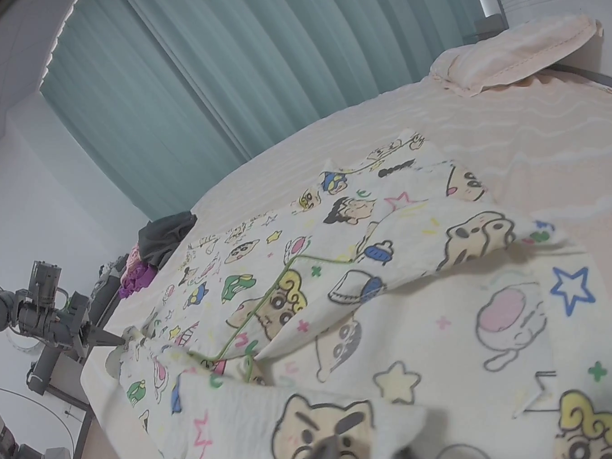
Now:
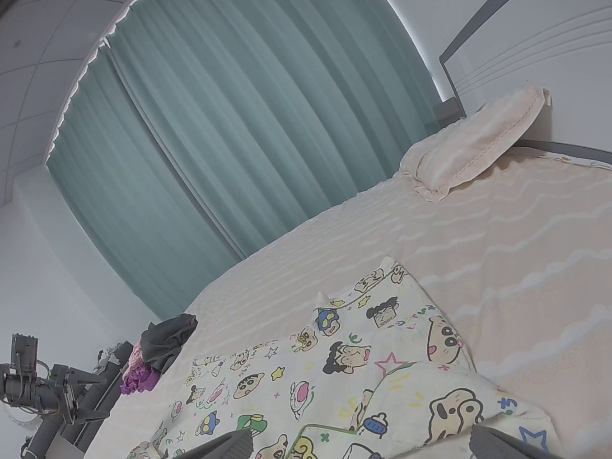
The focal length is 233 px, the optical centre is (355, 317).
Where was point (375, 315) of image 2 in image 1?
[388, 174]
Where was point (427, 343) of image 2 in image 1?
[447, 185]
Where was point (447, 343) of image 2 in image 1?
[470, 184]
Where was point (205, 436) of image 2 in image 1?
[192, 306]
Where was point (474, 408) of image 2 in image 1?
[503, 225]
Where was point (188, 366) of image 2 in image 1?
[183, 253]
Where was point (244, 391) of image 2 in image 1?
[236, 256]
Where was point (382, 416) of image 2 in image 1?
[387, 244]
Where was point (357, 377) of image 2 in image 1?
[361, 226]
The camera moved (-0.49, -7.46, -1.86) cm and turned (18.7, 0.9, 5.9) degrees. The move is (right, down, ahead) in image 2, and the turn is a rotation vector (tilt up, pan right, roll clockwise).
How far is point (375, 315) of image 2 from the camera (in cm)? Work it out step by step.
In image 1: (388, 174)
Lens distortion: too large to triangulate
Depth by eye ~ 29.1 cm
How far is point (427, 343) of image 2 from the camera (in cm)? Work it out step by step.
In image 1: (447, 185)
Lens distortion: too large to triangulate
Depth by eye ~ 20.3 cm
